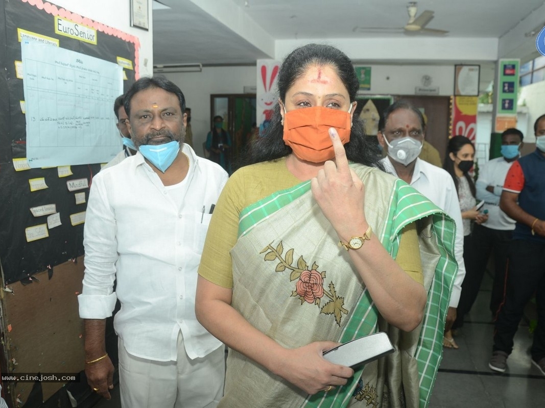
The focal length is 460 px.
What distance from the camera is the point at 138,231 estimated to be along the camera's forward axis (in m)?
1.65

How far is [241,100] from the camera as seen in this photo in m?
9.58

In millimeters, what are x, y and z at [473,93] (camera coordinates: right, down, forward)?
(3679, -2026, 8339)

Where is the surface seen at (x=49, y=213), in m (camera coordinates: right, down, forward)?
(-1.07, 0.05, 2.25)

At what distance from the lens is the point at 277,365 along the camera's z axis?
1.02 m

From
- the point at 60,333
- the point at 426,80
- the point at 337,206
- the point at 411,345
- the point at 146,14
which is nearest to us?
the point at 337,206

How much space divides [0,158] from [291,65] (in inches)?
54.8

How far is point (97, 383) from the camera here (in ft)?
5.34

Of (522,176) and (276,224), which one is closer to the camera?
(276,224)

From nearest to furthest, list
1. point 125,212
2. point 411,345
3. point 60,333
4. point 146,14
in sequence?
point 411,345
point 125,212
point 60,333
point 146,14

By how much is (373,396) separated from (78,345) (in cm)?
189

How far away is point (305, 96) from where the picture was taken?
1.14 m

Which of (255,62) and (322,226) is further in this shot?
(255,62)

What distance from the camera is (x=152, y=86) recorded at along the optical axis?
185cm

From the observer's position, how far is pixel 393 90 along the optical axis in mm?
8555

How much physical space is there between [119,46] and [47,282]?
139cm

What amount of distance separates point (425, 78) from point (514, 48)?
2073 mm

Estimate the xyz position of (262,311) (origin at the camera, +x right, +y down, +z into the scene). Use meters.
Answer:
(-0.02, 0.26, 1.09)

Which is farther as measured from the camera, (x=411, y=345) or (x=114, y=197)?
(x=114, y=197)

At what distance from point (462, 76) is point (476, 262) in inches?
217

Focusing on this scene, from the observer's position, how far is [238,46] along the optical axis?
696 cm

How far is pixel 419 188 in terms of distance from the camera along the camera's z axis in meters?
2.31

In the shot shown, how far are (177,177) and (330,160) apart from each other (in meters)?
0.78
